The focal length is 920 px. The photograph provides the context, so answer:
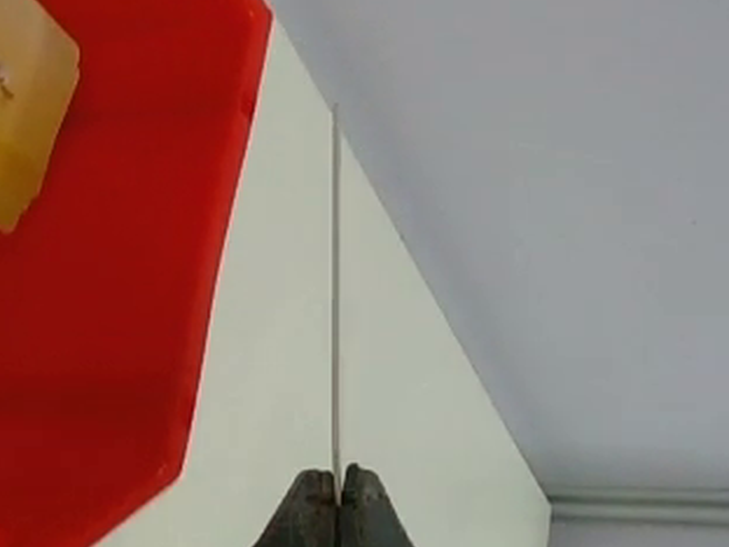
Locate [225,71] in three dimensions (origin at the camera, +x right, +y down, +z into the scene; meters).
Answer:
(-0.039, -0.056, 0.260)

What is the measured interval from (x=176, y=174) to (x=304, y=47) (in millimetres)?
235

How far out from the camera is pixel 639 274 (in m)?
0.569

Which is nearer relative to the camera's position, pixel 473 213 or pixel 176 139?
pixel 176 139

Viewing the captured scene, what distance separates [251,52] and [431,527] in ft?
1.312

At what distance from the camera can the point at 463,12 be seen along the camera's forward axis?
43.4 centimetres

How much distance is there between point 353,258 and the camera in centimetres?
50.1

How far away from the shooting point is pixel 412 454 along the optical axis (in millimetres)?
557

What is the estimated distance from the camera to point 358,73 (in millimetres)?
476

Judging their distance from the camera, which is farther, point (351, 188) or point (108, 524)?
point (351, 188)

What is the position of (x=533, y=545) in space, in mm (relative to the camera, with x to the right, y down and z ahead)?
(153, 245, 805)

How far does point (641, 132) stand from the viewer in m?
0.470

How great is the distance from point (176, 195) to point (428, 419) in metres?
0.371

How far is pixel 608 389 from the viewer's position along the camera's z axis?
691 mm

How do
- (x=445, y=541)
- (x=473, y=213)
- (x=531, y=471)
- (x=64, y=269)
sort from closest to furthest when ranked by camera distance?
1. (x=64, y=269)
2. (x=473, y=213)
3. (x=445, y=541)
4. (x=531, y=471)

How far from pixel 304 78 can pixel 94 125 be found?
212 millimetres

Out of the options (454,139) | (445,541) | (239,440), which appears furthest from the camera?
(445,541)

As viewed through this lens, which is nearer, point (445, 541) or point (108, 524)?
point (108, 524)

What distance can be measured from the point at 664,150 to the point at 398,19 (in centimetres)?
15.2

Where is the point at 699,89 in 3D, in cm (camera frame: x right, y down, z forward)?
(15.6, -8.5, 44.2)

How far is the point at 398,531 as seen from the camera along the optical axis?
112 mm

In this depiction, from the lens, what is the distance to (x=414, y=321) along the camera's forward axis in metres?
0.577

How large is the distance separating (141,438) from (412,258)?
15.64 inches
